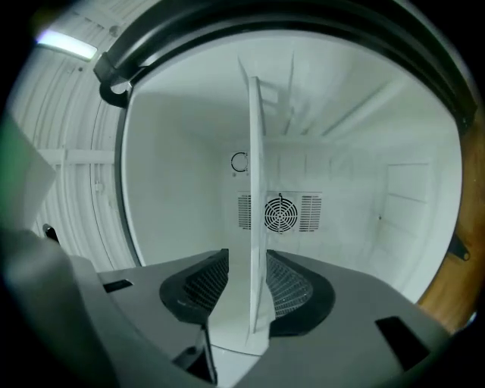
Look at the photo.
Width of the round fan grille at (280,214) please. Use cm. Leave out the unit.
8.0
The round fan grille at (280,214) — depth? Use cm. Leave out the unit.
24.9
